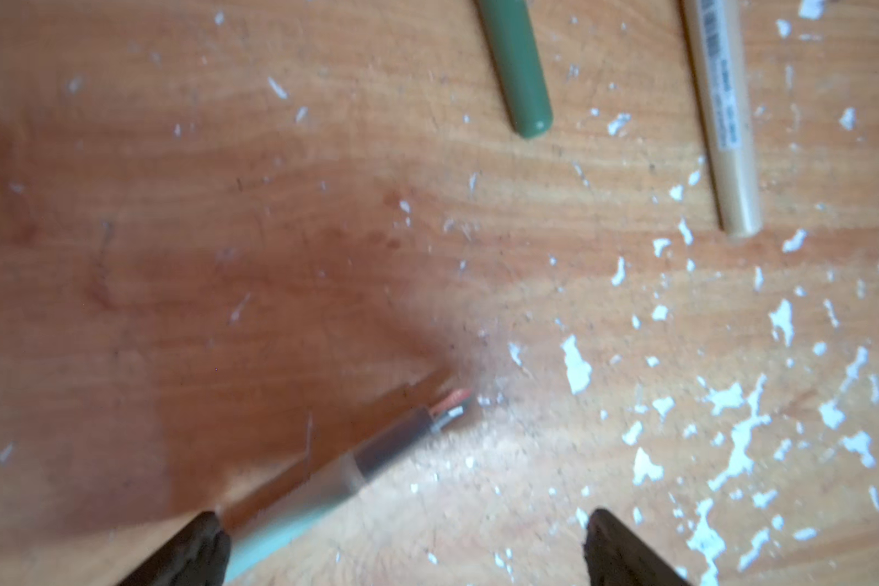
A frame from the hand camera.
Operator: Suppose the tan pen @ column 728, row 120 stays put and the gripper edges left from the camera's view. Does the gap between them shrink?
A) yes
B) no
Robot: B) no
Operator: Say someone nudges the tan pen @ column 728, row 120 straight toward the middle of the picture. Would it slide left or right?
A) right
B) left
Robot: B) left
